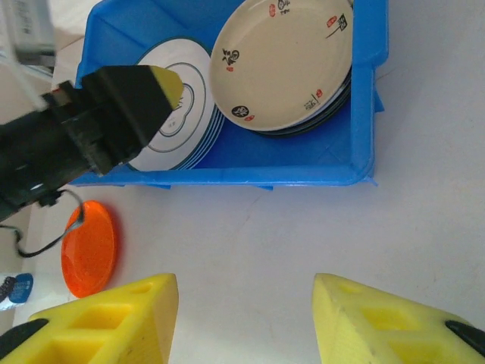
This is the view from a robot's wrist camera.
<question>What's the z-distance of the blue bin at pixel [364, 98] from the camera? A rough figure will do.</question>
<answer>approximately 0.18 metres</answer>
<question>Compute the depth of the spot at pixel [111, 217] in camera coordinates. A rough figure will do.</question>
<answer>approximately 0.45 metres</answer>
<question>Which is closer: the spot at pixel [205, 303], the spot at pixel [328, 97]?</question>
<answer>the spot at pixel [328, 97]</answer>
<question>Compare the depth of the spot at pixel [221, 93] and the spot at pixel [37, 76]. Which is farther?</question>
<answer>the spot at pixel [37, 76]</answer>
